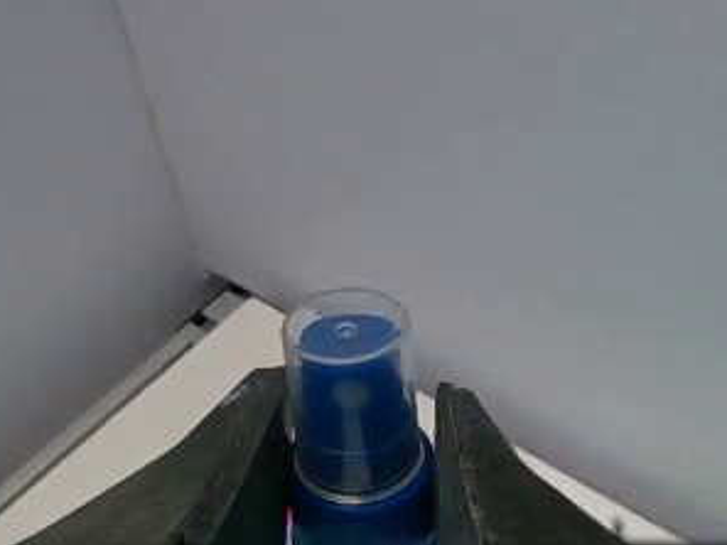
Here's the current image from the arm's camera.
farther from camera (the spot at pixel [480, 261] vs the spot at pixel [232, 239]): spot at pixel [232, 239]
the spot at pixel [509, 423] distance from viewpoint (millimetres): 452
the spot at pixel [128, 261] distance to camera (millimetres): 528
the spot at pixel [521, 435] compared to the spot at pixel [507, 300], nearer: spot at pixel [507, 300]
